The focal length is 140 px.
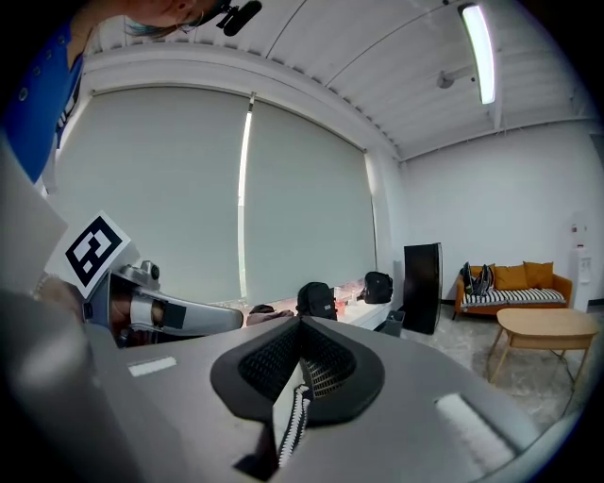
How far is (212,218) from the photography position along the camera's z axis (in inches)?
32.79

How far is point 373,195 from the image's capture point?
190.5cm

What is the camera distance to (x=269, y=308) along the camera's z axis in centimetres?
111.4

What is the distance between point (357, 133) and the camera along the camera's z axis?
1.622m

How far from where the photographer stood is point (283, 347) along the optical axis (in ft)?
0.254

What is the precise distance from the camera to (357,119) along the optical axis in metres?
1.397

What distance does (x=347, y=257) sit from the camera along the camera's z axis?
59.98 inches

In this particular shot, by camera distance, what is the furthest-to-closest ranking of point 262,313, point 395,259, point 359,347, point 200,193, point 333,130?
point 395,259
point 333,130
point 262,313
point 200,193
point 359,347

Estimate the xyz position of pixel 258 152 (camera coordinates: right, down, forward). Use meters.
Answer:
(-0.358, -0.757, 1.015)

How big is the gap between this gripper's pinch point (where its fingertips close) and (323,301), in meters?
1.108

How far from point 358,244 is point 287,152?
1261 millimetres

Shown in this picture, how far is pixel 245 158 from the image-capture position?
37.70 inches

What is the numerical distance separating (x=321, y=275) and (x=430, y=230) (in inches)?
84.47

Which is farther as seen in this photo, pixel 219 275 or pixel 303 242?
pixel 303 242

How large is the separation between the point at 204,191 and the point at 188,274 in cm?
54.1

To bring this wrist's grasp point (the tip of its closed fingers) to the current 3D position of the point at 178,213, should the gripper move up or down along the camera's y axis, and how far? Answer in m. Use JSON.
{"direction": "up", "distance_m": 0.251}

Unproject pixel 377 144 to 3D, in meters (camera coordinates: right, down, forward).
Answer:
(1.171, -1.580, 1.820)

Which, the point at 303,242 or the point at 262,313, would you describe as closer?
the point at 262,313

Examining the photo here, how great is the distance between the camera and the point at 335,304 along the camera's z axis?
1.243m

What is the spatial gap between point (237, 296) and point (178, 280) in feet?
1.274

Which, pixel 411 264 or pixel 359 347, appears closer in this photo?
pixel 359 347

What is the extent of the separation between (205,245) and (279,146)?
103.1 cm

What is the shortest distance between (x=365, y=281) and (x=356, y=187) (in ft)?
3.948

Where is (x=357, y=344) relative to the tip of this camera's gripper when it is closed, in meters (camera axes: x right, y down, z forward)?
(0.036, 0.000, -0.042)

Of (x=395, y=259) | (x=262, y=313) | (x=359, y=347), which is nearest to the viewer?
(x=359, y=347)

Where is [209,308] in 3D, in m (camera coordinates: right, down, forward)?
(-0.081, 0.055, 0.107)

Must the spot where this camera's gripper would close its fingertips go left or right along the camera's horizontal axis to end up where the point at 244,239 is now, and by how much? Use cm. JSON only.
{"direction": "left", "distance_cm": 38.8}
